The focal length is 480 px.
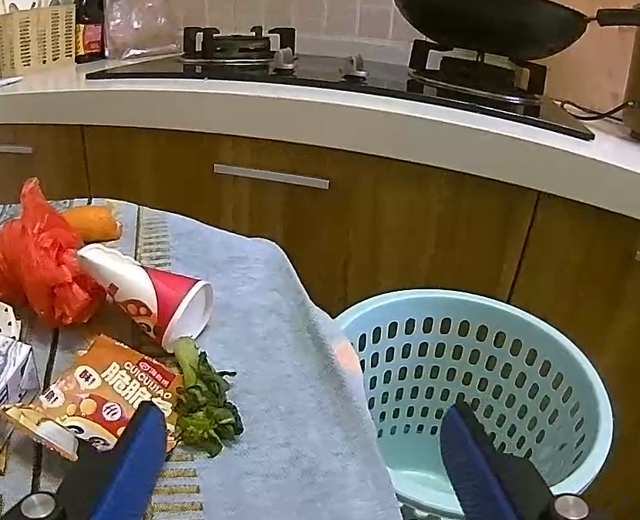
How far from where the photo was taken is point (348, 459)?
0.238 meters

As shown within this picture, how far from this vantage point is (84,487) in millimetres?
74

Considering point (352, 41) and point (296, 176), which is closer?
point (296, 176)

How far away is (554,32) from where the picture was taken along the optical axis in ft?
1.767

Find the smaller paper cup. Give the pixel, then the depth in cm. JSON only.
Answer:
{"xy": [156, 295], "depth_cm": 27.0}

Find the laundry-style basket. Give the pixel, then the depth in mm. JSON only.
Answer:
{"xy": [472, 380], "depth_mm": 508}

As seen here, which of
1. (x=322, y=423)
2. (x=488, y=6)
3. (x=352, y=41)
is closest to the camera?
(x=322, y=423)

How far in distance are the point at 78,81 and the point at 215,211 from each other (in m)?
0.323

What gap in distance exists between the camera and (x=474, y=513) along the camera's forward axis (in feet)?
0.285

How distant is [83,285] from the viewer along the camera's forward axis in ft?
0.881

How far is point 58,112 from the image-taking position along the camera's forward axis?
1.904 ft

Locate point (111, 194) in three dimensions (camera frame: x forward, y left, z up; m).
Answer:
(0.636, 0.300, 0.098)

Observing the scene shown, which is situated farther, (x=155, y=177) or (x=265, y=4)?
(x=265, y=4)

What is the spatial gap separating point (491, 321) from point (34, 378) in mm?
426

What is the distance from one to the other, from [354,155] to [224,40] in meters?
0.414

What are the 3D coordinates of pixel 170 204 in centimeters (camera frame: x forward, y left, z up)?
(61.3, 20.0, 7.7)

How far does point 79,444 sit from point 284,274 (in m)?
0.219

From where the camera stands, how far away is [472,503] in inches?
3.50

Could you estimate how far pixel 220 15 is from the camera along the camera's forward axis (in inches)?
40.62
